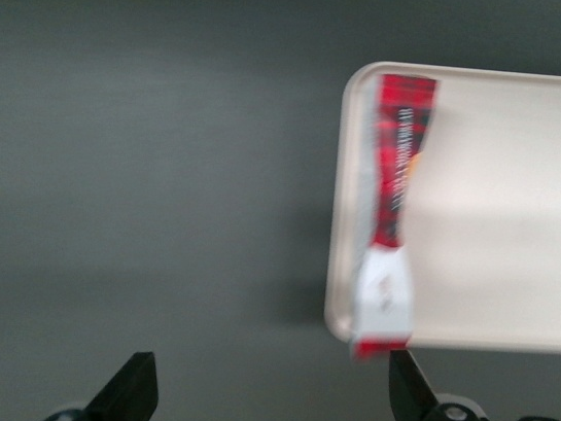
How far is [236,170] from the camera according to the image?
1.234 ft

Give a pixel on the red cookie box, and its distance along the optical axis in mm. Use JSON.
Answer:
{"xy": [393, 179], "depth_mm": 336}

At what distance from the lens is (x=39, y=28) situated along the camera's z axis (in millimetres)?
363

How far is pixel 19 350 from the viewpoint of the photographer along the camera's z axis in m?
0.41

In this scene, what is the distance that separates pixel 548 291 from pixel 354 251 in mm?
205

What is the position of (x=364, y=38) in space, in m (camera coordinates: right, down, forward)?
(0.075, -0.152, 0.356)

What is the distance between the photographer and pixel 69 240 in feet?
1.28

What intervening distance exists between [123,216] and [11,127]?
0.411 ft

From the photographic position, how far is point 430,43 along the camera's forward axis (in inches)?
13.93

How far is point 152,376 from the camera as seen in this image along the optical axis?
14.6 centimetres

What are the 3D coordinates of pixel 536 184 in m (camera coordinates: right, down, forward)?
(0.245, -0.025, 0.370)

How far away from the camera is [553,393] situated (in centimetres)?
40.4

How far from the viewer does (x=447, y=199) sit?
373 mm

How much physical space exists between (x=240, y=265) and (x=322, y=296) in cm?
8.7

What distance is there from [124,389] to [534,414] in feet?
1.50
